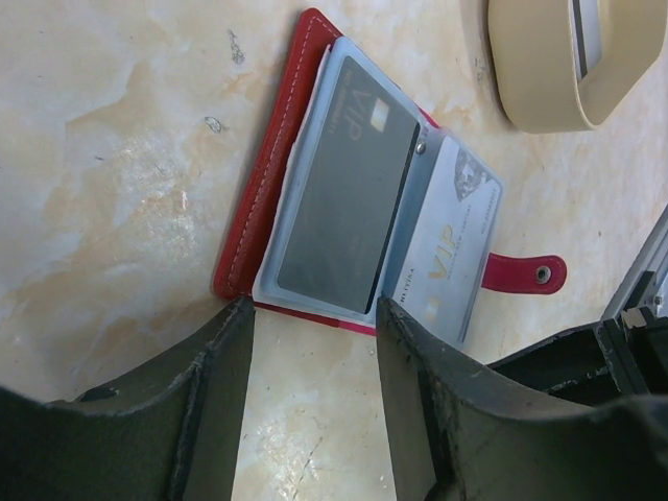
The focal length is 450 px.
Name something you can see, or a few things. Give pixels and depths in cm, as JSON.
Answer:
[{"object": "table", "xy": [19, 157], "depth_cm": 10.3}, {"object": "opened card holder", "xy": [348, 198], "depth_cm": 16.7}]

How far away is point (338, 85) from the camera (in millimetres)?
158

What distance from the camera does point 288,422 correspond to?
0.172m

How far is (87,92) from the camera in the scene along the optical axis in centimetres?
11.2

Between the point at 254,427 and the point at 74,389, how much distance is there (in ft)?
0.215

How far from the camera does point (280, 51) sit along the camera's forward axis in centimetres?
15.3

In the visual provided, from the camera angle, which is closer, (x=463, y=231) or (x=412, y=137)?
(x=412, y=137)

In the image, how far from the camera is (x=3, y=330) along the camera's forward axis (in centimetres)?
10.4

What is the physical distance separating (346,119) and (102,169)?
8.4cm

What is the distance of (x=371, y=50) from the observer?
184 millimetres

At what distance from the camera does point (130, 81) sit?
4.69 inches

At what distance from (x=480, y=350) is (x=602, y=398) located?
0.281 feet

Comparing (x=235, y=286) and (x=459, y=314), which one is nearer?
(x=235, y=286)

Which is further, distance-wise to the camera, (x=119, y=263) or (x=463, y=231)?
(x=463, y=231)

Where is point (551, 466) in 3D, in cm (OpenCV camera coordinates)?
(2.2, 2.2, 4.7)

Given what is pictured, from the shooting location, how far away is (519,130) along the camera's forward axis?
0.284 m

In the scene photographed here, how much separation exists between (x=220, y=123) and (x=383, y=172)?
0.222ft

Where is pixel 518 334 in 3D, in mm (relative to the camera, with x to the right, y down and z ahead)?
(125, 57, 312)
